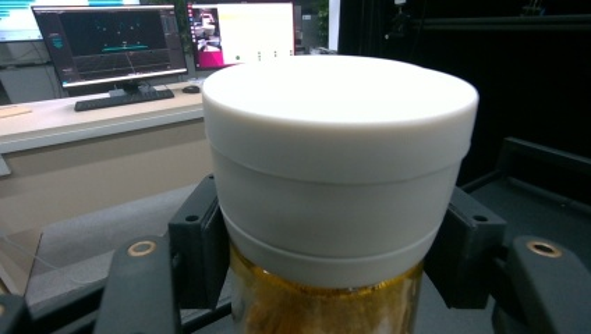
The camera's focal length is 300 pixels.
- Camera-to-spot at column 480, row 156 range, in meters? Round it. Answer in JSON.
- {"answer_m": 1.1}
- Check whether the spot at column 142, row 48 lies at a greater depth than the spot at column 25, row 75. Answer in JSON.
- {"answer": false}
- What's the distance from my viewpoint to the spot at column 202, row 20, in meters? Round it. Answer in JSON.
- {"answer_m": 1.6}
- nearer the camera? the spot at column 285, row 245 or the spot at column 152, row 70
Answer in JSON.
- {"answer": "spot at column 285, row 245"}
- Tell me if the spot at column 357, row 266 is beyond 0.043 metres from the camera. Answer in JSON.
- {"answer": true}
